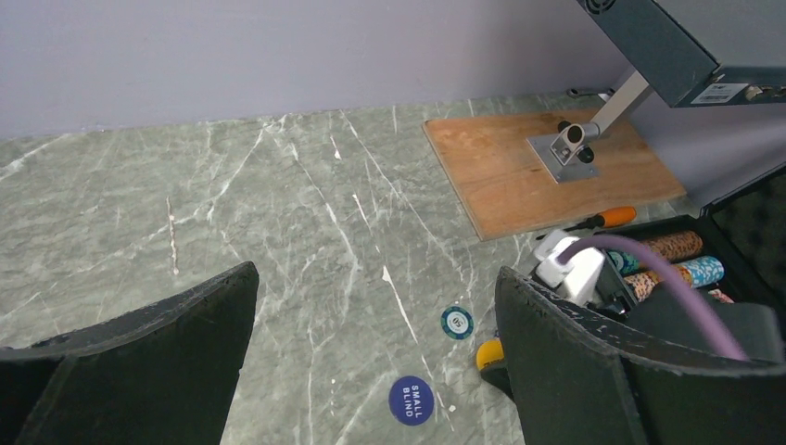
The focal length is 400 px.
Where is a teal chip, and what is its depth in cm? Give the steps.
Location: (457, 319)
Endpoints: (444, 310), (469, 335)
Size in pixels = √((469 - 444)² + (335 - 310)²) = 35 px
Real size ≈ 4.0 cm
Depth = focal length × real size / size in pixels = 400 × 4.0 / 35 = 45.7 cm
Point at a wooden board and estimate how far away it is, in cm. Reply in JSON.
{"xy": [514, 199], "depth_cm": 59.3}
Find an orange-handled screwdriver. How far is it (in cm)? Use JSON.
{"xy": [613, 218], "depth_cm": 60.8}
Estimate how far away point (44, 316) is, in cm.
37.3
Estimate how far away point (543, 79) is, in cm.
75.0
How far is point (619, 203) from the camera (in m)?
0.645
